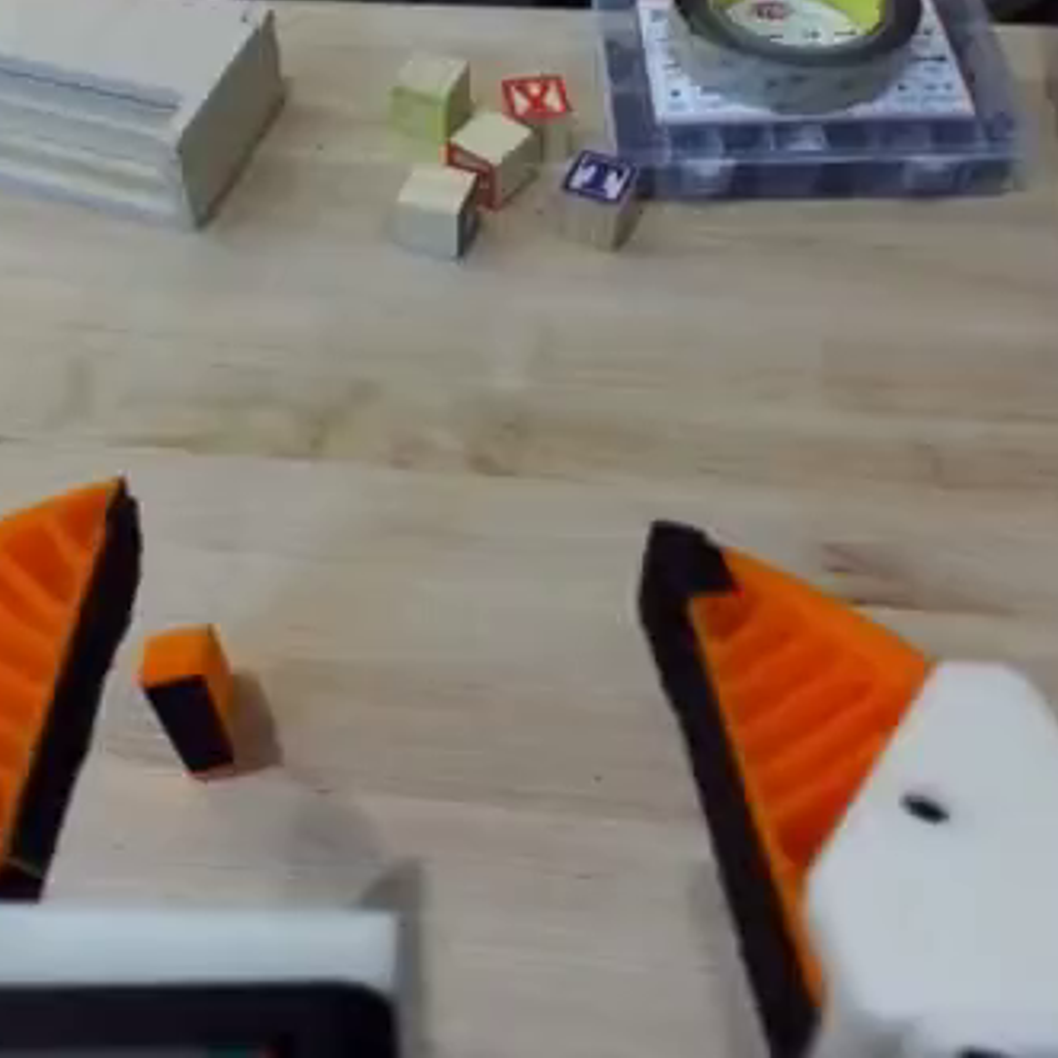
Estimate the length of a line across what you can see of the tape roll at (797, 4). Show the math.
Physical span ≈ 10.5 cm
Edges: (685, 23), (918, 23)
Apparent span = 918 - 685 = 233 px
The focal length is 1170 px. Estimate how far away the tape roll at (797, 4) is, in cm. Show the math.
Depth = focal length * physical span / apparent span = 1170 * 10.5 / 233 = 52.7 cm
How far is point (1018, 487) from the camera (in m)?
0.47
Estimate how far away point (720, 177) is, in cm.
54.7
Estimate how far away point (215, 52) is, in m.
0.56
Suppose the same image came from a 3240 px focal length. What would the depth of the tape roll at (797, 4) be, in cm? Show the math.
Depth = focal length * physical span / apparent span = 3240 * 10.5 / 233 = 146.0 cm
